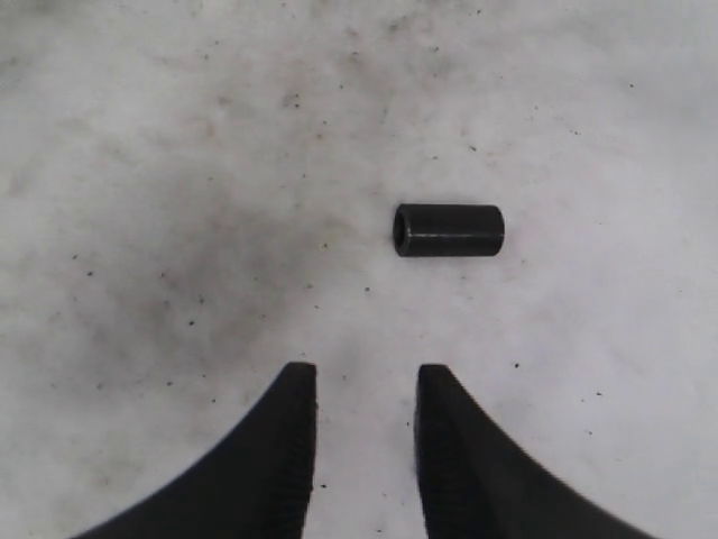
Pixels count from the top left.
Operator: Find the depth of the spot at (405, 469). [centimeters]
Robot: about 17.5 cm
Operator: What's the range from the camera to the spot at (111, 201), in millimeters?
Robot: about 171 mm
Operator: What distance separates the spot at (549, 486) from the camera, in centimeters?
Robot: about 7.3 cm
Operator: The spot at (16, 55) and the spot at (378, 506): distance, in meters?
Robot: about 0.179 m
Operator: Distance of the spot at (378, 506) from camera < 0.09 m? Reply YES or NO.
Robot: NO
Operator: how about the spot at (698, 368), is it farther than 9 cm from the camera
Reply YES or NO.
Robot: YES
